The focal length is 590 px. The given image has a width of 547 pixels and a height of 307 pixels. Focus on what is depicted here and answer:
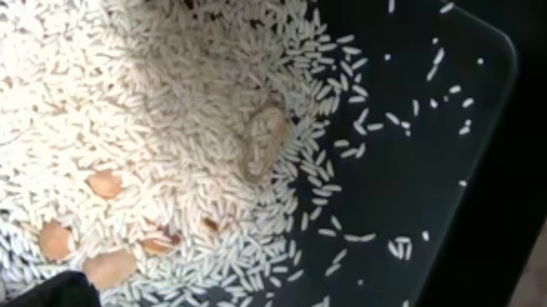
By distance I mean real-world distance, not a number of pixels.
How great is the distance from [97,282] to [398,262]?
0.11 metres

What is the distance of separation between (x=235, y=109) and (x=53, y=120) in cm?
5.9

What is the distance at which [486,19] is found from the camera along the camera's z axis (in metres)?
0.22

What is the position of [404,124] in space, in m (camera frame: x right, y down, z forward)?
(0.050, -0.011, 0.222)

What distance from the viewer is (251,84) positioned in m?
0.21

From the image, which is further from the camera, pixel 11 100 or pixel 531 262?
pixel 531 262

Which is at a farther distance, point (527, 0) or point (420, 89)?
point (420, 89)

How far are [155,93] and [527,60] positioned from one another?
0.14 meters

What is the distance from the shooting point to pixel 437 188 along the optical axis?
22.8 centimetres

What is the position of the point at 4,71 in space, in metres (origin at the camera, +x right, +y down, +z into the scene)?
(-0.085, -0.027, 0.202)

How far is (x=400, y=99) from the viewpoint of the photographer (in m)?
0.22

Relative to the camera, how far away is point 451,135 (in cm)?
22.5

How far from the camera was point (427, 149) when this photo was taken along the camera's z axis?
0.737 ft

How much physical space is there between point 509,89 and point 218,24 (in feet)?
0.38

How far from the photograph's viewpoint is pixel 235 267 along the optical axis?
0.22m

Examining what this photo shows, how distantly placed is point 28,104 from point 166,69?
45mm

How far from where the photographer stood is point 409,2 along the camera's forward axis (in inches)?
8.43

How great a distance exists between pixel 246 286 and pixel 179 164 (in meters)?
0.05

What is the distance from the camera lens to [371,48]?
215mm

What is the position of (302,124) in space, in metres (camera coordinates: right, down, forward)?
(0.011, -0.011, 0.216)
